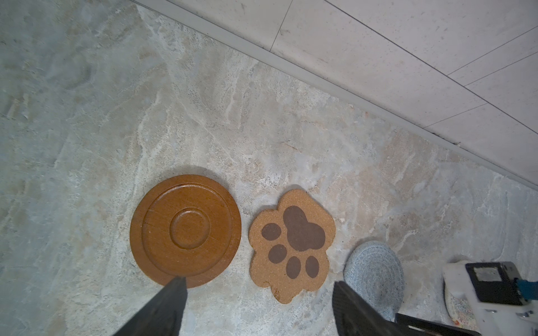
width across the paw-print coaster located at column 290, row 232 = 11.8 centimeters.
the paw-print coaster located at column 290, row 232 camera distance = 23.7 centimeters.
